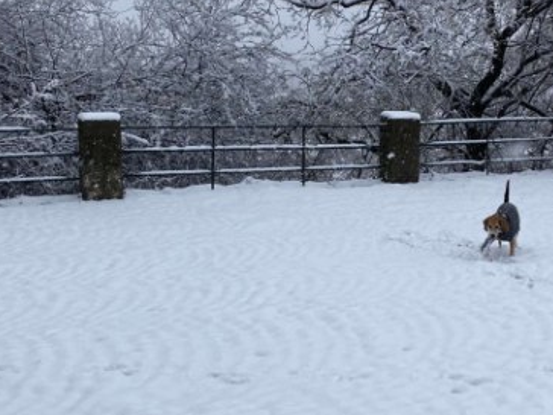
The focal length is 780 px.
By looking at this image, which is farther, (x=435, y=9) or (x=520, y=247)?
(x=435, y=9)

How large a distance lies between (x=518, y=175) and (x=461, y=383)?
1019 centimetres

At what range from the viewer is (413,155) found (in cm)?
1396

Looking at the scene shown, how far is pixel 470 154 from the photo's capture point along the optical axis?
1734cm

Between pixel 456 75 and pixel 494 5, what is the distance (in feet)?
6.12

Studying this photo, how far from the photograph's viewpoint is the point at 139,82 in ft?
54.5

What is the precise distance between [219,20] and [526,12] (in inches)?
255

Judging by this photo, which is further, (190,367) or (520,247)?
(520,247)

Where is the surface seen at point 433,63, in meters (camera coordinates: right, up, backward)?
(3.26, 3.01, -15.84)

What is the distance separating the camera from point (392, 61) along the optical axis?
53.3ft

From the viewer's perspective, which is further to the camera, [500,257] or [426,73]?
[426,73]

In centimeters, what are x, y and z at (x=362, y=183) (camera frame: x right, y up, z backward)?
(159, 45, -1426)

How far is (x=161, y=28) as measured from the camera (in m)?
17.3

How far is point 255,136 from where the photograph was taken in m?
18.4

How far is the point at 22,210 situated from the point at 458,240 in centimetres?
636

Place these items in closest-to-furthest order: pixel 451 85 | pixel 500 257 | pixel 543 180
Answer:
pixel 500 257 → pixel 543 180 → pixel 451 85

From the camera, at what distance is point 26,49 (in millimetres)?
15289

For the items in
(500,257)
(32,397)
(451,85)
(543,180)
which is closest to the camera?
(32,397)

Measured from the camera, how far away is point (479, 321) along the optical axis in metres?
6.77

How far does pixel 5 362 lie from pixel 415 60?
11.5m

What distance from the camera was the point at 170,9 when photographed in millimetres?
16985

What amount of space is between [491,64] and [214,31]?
19.7 ft

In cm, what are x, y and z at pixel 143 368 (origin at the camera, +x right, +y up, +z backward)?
(-96, -119, -609)
